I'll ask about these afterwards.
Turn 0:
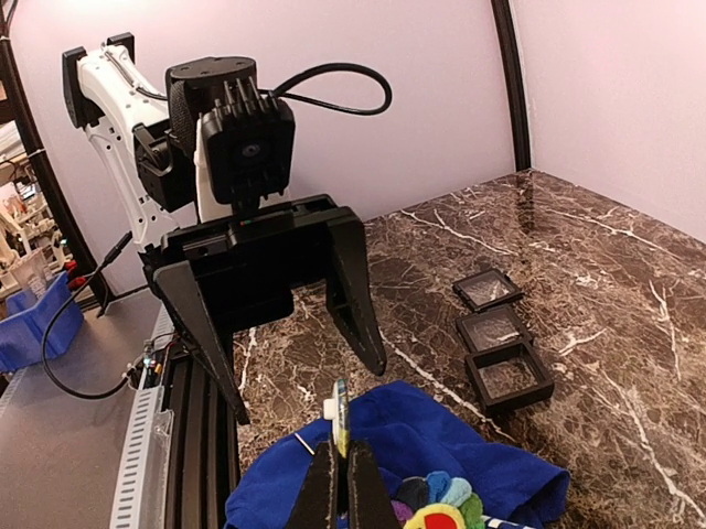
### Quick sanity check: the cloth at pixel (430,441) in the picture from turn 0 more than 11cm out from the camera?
Yes

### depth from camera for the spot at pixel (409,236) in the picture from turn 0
64.7cm

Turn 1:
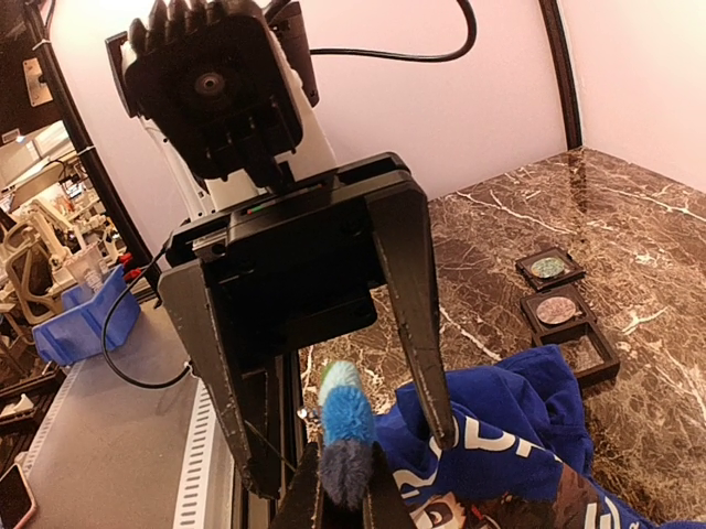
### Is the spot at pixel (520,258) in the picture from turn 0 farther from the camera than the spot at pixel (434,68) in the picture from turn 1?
No

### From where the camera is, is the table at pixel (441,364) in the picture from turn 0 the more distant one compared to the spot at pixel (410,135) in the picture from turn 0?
No

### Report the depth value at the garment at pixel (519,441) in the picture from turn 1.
16.1cm

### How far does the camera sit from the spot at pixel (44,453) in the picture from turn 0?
36.0cm

